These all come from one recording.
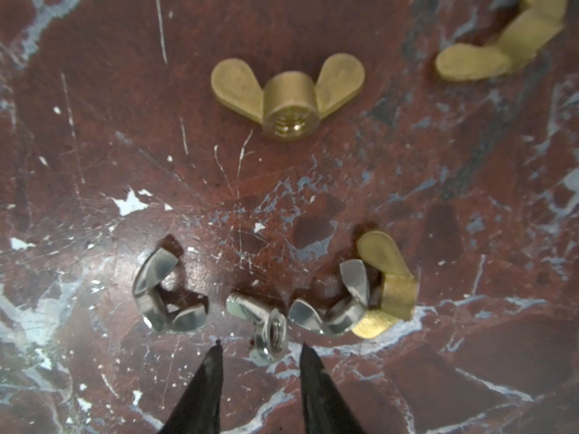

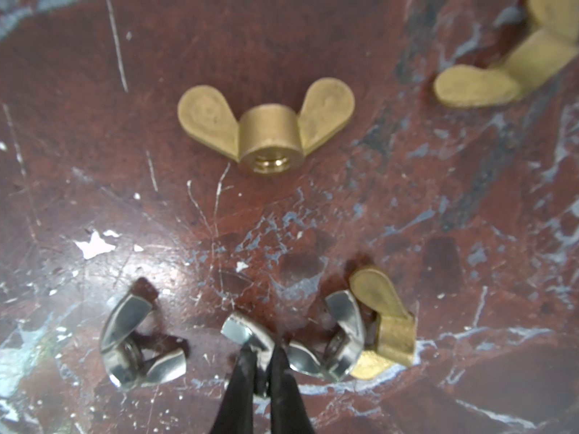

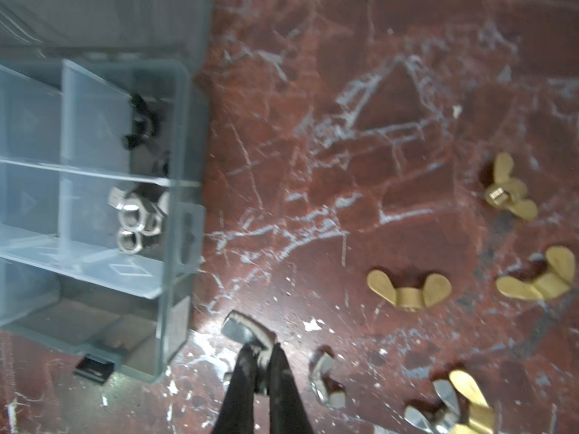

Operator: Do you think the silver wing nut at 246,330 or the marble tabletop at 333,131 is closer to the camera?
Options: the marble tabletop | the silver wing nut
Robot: the silver wing nut
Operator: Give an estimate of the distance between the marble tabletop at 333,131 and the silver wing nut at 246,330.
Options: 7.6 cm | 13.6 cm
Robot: 13.6 cm
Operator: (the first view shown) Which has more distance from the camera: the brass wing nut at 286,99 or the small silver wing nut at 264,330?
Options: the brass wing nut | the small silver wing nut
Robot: the small silver wing nut
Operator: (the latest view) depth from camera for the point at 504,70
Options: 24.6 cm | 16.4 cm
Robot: 16.4 cm
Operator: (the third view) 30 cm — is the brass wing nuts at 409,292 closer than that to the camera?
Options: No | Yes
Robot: Yes
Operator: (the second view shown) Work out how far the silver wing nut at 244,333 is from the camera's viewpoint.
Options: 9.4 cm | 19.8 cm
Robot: 9.4 cm
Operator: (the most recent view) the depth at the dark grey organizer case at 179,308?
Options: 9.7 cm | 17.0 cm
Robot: 17.0 cm
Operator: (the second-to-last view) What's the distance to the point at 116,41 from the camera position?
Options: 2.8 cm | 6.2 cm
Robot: 6.2 cm
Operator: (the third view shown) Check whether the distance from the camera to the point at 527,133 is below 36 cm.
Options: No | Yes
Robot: Yes
